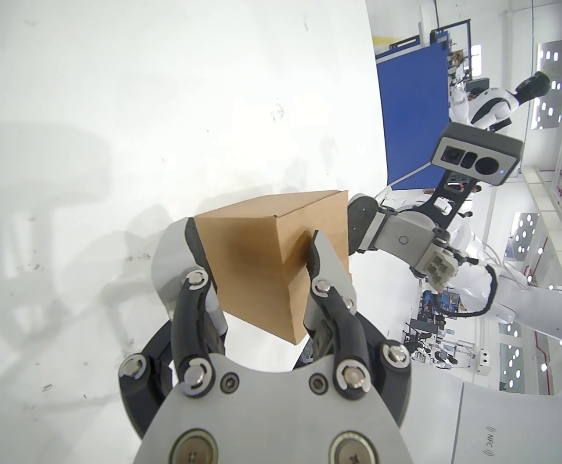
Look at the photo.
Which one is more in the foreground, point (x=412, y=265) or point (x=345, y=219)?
point (x=345, y=219)
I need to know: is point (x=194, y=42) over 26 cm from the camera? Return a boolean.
false
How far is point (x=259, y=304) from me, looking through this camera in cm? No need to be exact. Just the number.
14
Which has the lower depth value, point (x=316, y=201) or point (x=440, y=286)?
point (x=316, y=201)
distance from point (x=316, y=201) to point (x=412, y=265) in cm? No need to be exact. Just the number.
14
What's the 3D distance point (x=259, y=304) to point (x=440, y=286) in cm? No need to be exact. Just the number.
15
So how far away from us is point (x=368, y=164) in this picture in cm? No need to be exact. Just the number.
44
